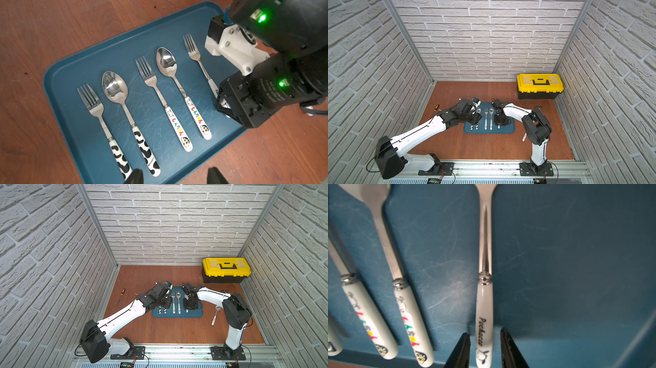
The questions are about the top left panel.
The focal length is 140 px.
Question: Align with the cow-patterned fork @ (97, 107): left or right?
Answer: left

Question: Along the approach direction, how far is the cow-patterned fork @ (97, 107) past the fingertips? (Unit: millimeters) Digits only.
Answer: 138

